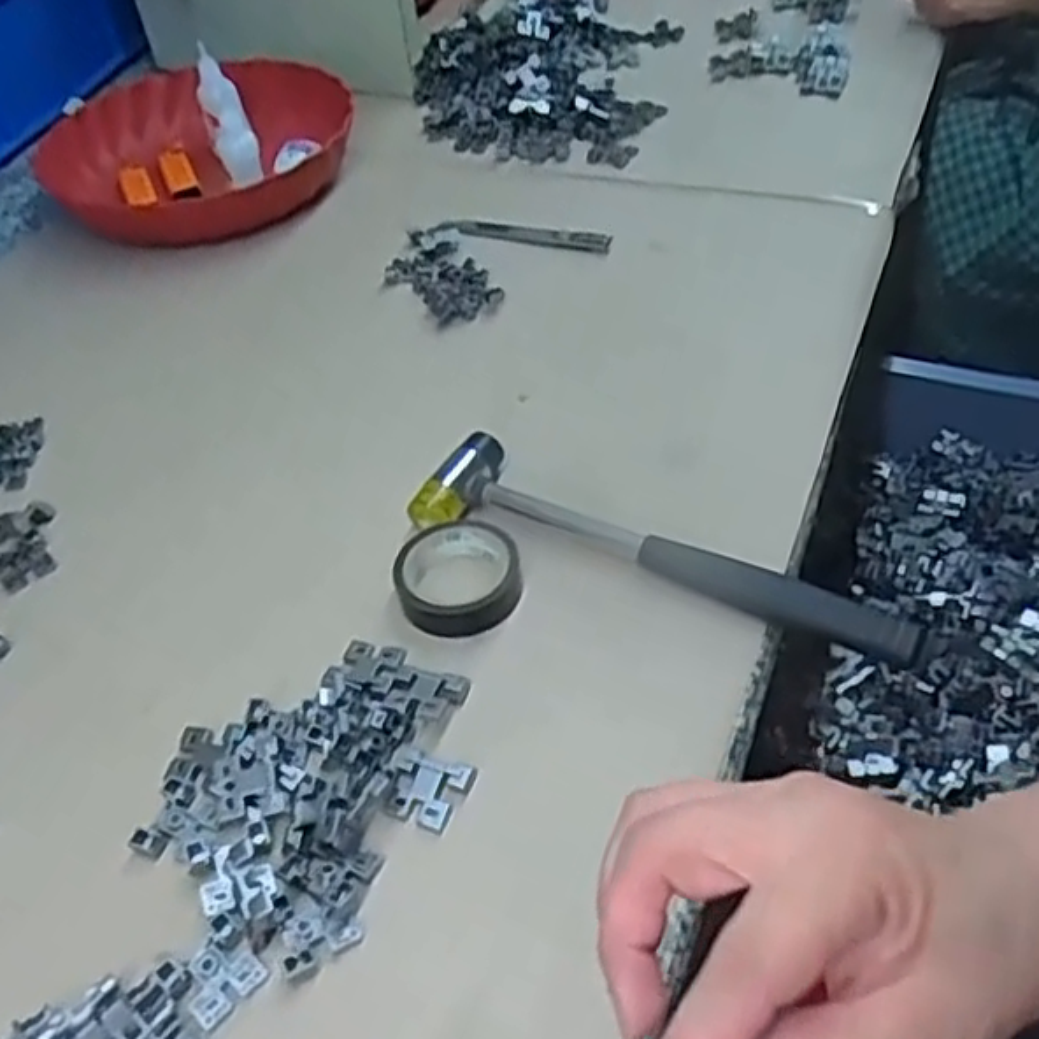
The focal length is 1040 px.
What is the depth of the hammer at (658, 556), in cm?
50.1
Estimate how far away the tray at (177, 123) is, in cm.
86.3
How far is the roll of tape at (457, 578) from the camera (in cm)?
50.1
